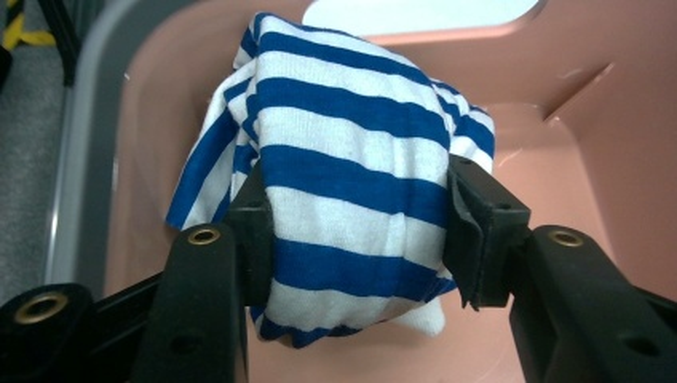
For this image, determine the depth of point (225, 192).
12.1 centimeters

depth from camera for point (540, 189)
16.4 centimeters

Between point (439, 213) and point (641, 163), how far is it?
10.9 centimeters

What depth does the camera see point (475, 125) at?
11.9 centimeters

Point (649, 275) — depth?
14.3 centimeters

